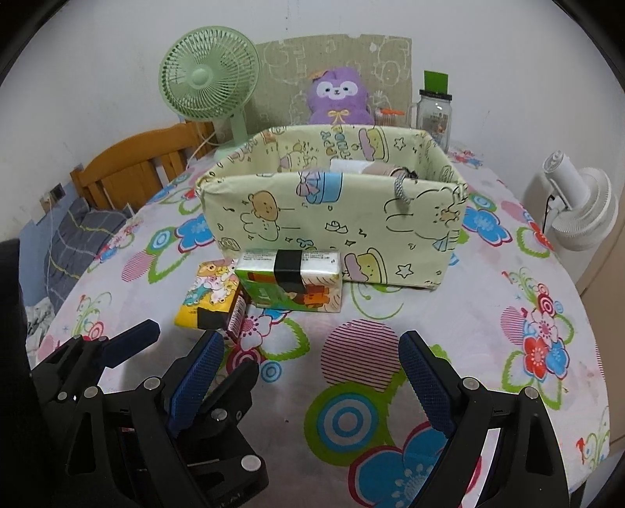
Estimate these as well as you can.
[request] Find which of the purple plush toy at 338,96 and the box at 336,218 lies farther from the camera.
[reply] The purple plush toy
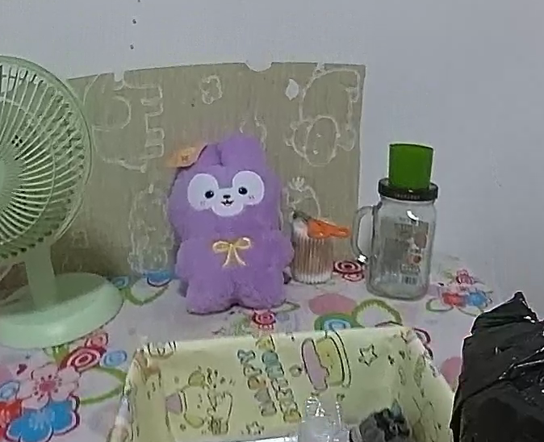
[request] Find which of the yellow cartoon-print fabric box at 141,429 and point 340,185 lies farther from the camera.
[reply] Point 340,185
